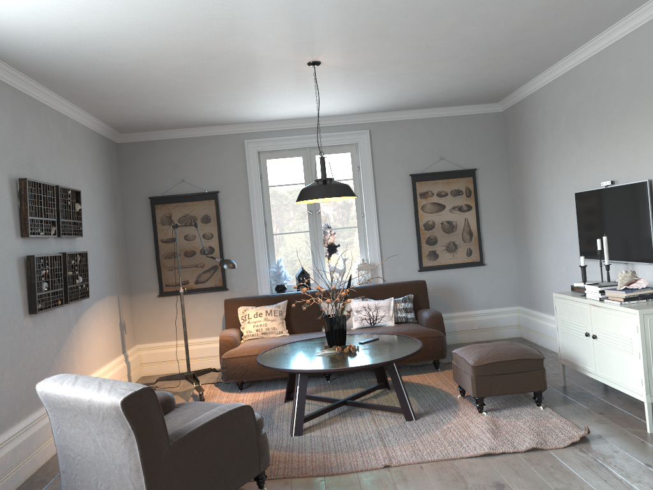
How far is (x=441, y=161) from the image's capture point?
21.7ft

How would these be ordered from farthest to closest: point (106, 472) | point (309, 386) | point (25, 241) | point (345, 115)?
point (345, 115), point (309, 386), point (25, 241), point (106, 472)

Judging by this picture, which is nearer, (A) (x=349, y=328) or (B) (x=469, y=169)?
(A) (x=349, y=328)

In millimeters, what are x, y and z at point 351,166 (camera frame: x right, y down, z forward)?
(286, -868, 6593)

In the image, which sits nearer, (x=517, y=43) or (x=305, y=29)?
(x=305, y=29)

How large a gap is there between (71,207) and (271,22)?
244 cm

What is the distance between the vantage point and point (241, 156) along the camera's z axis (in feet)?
21.2

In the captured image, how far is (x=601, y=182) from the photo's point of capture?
15.1ft

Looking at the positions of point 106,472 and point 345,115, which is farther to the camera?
point 345,115

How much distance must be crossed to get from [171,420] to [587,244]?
3712 millimetres

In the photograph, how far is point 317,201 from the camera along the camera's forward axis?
184 inches

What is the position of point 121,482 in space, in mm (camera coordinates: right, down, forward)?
(-932, 1097, 2571)

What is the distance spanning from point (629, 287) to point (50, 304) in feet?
13.4

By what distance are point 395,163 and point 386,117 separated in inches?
21.5

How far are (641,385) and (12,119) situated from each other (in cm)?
453

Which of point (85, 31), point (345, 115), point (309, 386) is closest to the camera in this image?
point (85, 31)

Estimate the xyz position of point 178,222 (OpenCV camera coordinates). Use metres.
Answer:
(-1.68, -0.21, 6.40)

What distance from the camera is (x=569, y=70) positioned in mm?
5019

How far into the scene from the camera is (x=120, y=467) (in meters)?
2.56

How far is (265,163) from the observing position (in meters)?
6.53

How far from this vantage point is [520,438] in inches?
139

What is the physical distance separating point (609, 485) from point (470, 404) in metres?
1.46

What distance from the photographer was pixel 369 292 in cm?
595
